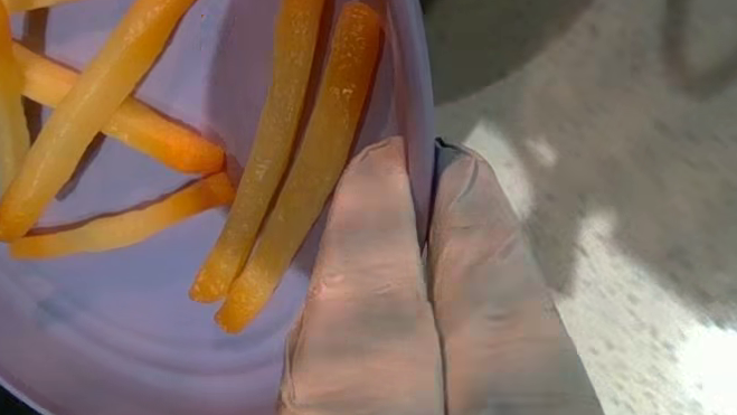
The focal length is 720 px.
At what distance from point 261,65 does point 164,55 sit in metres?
0.03

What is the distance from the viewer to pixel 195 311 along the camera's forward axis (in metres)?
0.18

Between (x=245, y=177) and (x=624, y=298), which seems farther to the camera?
(x=624, y=298)

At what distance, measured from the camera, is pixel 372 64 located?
13.1 centimetres

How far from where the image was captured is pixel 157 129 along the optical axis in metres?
0.16

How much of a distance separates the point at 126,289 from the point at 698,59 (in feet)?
0.52

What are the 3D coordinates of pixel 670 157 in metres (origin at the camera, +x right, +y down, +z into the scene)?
(0.079, -0.013, 0.190)

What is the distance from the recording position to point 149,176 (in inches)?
6.82

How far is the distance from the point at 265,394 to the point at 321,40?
0.271ft

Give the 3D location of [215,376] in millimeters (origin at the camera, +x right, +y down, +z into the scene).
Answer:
(-38, 42, 178)

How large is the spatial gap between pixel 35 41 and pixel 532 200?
14.2 cm

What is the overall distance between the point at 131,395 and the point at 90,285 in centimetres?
3.2

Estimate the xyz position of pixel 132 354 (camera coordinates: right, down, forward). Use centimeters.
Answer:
(-6.3, 3.9, 18.9)

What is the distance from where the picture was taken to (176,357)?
18.4cm

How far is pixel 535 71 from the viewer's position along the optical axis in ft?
0.66

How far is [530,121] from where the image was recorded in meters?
0.21

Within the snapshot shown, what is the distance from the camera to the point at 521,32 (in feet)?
0.66

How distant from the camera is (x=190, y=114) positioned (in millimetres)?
163

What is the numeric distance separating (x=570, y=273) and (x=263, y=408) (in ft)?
0.33
